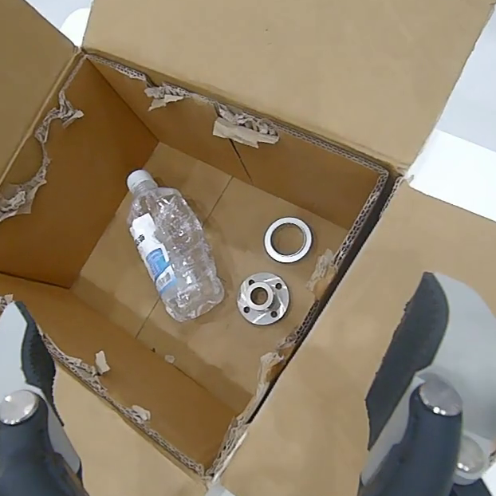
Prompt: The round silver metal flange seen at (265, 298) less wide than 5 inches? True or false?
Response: True.

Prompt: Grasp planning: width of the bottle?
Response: 3 inches.

